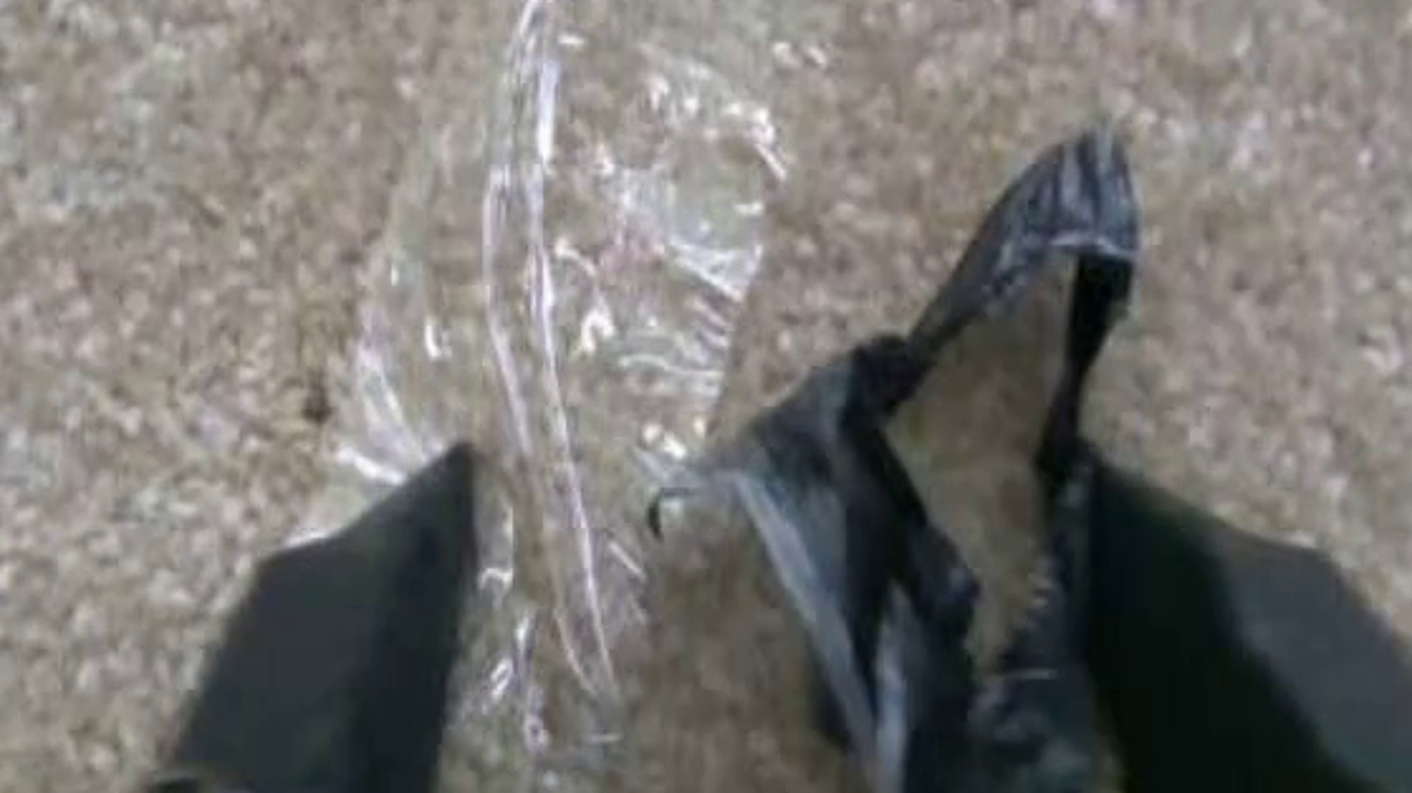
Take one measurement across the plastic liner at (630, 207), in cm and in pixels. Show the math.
Real size ≈ 3.9 cm
Edge pixels: (423, 140), (762, 250)
Size in pixels = √((762 − 423)² + (250 − 140)²) = 356 px
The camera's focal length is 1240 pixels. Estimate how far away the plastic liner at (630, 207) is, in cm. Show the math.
Depth = focal length × real size / size in pixels = 1240 × 3.9 / 356 = 13.6 cm
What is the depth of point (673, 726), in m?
0.13
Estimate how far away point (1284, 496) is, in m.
0.13
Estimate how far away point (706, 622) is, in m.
0.13
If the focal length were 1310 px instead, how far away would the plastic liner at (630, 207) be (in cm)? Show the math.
Depth = focal length × real size / size in pixels = 1310 × 3.9 / 356 = 14.4 cm
